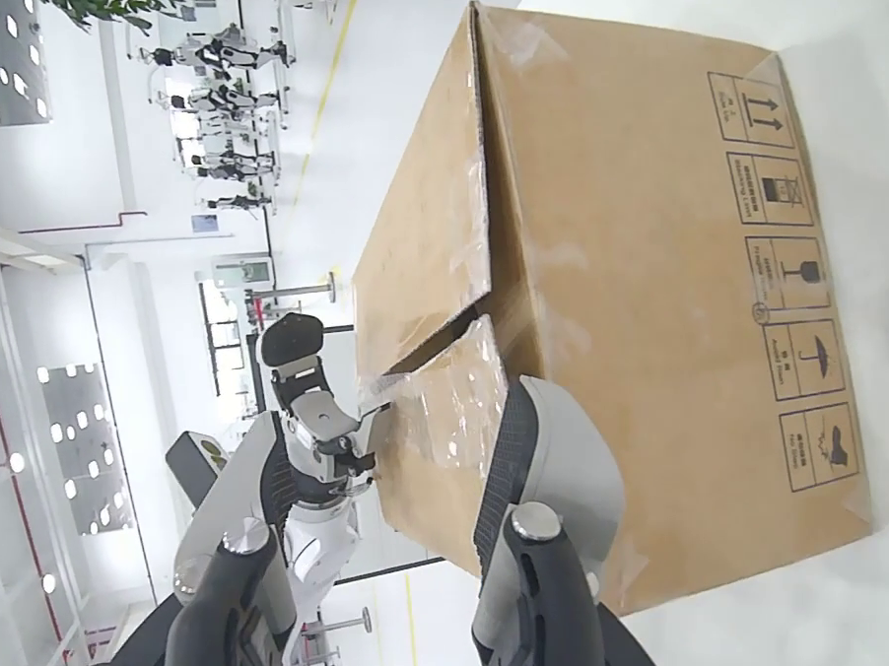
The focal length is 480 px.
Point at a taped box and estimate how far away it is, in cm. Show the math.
Location: (599, 211)
Endpoints: (542, 15), (644, 607)
Size in pixels = √((644 - 542)² + (607 - 15)²) = 601 px
Actual size ≈ 24.0 cm
Depth = focal length · actual size / size in pixels = 480 · 24.0 / 601 = 19.2 cm
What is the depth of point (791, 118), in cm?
22.1
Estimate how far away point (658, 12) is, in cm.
28.2
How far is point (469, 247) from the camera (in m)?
0.191
